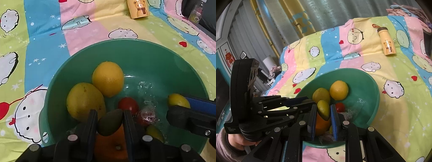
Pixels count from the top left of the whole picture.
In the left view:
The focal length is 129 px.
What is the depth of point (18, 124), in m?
0.18
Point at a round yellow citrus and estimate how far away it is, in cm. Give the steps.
Position in the image: (108, 78)
Endpoints: (97, 66), (121, 91)
Size in the image = sqrt((121 - 97)**2 + (91 - 66)**2) = 35 px
Real size ~ 5.6 cm
Distance = focal length * real size / size in the image = 129 * 5.6 / 35 = 20.6 cm
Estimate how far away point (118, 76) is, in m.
0.20
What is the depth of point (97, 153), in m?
0.13
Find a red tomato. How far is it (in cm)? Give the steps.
Position in the image: (128, 105)
Endpoints: (120, 100), (138, 110)
Size in the image = sqrt((138 - 120)**2 + (110 - 100)**2) = 21 px
Real size ~ 3.2 cm
Distance = focal length * real size / size in the image = 129 * 3.2 / 21 = 19.7 cm
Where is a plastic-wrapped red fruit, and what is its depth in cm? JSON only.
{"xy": [145, 117], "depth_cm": 16.9}
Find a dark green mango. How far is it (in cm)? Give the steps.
Position in the image: (110, 122)
Endpoints: (104, 114), (117, 130)
Size in the image = sqrt((117 - 104)**2 + (130 - 114)**2) = 21 px
Real size ~ 1.8 cm
Distance = focal length * real size / size in the image = 129 * 1.8 / 21 = 11.1 cm
